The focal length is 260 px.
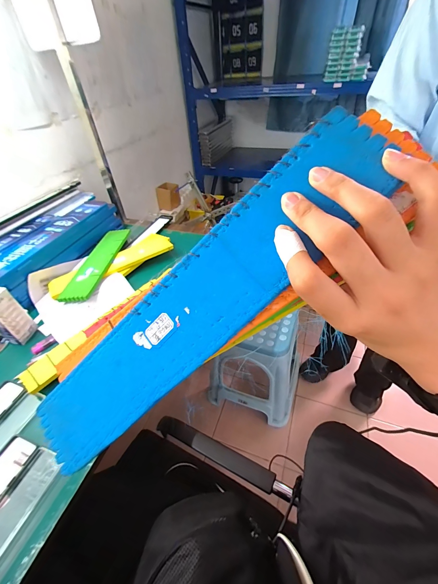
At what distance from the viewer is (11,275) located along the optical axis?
61.3 centimetres

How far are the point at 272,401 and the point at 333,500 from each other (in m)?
0.748

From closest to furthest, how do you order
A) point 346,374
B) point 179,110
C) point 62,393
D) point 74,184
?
point 62,393 < point 74,184 < point 346,374 < point 179,110

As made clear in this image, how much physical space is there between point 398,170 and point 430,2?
539mm

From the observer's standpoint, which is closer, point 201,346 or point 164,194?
point 201,346

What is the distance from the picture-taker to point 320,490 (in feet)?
1.155

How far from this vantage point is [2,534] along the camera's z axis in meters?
0.370

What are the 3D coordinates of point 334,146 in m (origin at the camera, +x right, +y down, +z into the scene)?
(0.077, -0.097, 0.173)

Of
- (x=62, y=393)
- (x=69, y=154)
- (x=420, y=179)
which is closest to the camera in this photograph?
(x=420, y=179)

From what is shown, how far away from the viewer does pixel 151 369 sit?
20.0cm

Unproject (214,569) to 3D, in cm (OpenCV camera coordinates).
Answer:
(-0.5, 35.9, 33.5)

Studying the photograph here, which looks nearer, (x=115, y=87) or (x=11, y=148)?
(x=11, y=148)

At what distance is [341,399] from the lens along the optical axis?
1.211m

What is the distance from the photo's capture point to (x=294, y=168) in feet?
0.597

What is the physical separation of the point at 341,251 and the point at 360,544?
36.5cm

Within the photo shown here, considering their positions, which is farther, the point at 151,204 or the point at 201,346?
the point at 151,204

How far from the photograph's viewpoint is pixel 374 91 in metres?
0.543

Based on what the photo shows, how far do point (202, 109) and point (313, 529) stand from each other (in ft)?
6.720

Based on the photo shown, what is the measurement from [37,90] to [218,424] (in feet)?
4.590

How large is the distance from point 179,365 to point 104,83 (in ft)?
4.355

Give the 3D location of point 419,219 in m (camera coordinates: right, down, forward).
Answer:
(0.119, -0.043, 0.153)

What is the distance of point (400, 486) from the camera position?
0.846ft

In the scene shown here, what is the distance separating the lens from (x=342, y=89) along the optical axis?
1.701 metres
